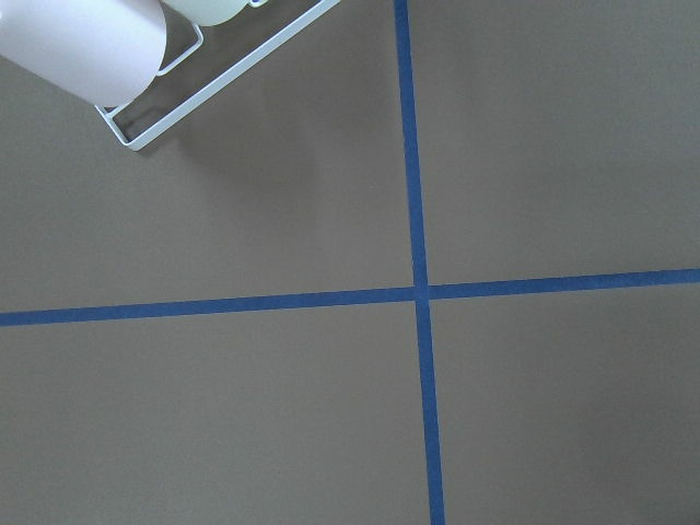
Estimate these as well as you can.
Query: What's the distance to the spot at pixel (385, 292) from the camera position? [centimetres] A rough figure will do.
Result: It's roughly 36 centimetres from the lens.
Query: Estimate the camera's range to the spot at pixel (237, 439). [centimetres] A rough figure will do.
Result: About 36 centimetres.
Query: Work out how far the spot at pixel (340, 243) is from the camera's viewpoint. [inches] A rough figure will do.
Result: Depth: 14 inches.
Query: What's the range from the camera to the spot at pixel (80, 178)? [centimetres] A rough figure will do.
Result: Maybe 38 centimetres.
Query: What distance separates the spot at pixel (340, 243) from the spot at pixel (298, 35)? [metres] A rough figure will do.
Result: ~0.16 metres
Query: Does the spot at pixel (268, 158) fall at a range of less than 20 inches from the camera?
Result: Yes
